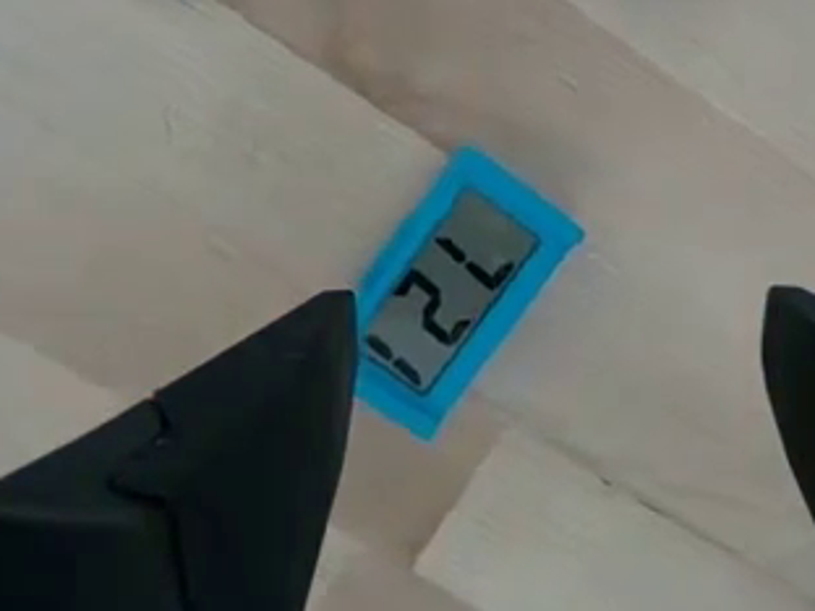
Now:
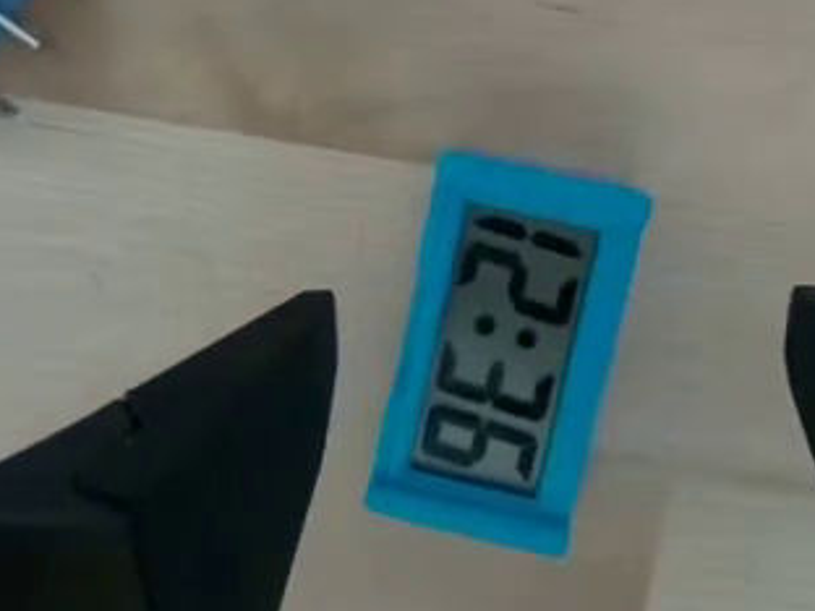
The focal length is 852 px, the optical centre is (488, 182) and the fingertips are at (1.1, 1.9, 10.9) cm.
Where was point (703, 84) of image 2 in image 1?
[637, 174]
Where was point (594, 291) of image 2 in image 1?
[521, 276]
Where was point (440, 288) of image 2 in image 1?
[422, 234]
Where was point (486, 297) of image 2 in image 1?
[451, 251]
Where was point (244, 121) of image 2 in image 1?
[330, 64]
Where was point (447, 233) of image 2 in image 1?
[444, 201]
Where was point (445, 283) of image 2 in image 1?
[427, 232]
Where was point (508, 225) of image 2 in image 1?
[485, 210]
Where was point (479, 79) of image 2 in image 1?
[499, 108]
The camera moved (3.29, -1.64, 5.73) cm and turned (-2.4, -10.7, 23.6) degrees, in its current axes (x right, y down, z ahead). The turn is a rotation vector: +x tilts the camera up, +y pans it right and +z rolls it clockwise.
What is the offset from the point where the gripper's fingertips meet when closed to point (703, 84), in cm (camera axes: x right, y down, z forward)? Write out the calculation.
Same point in image 1: (637, 174)
Lens distortion: small
With the camera's turn undone = (637, 174) rotated by (2.4, 10.7, -23.6) degrees = (780, 42)
Parallax in x = 780 − 703 = 77 px
Pixels from centre = 780 − 488 = 292 px
Depth = (focal length × move right − pixels from centre × move ahead) ÷ parallax = (852 × 3.29 − 292 × 5.73) ÷ 77 = (2803.08 − 1673.16) ÷ 77 = 1129.92 ÷ 77 = 14.7 cm
Right of the camera = (x − centre x) × depth ÷ focal length = (703 − 488) × 14.7 ÷ 852 = 3.7 cm
Down from the camera = (y − centre y) × depth ÷ focal length = (84 − 182) × 14.7 ÷ 852 = -1.7 cm
Offset = (right, down, depth) − fingertips = (3.7, -1.7, 14.7) − (1.1, 1.9, 10.9) = (2.6, -3.6, 3.8) cm
Is that point where the fingertips would close? no
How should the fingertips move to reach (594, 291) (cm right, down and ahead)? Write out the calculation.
Same point in image 1: (521, 276)
Lens distortion: small
With the camera's turn undone = (521, 276) rotated by (2.4, 10.7, -23.6) degrees = (707, 189)
Parallax in x = 707 − 594 = 113 px
Pixels from centre = 707 − 488 = 219 px
Depth = (focal length × move right − pixels from centre × move ahead) ÷ parallax = (852 × 3.29 − 219 × 5.73) ÷ 113 = (2803.08 − 1254.87) ÷ 113 = 1548.21 ÷ 113 = 13.7 cm
Right of the camera = (x − centre x) × depth ÷ focal length = (594 − 488) × 13.7 ÷ 852 = 1.7 cm
Down from the camera = (y − centre y) × depth ÷ focal length = (291 − 182) × 13.7 ÷ 852 = 1.8 cm
Offset = (right, down, depth) − fingertips = (1.7, 1.8, 13.7) − (1.1, 1.9, 10.9) = (0.6, -0.1, 2.8) cm
Is that point where the fingertips would close? no
